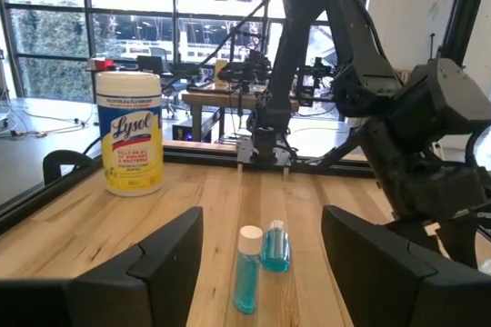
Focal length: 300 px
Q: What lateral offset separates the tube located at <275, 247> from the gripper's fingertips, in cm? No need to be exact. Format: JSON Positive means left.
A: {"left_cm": -4}
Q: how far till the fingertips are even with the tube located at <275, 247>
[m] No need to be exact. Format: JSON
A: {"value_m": 0.23}
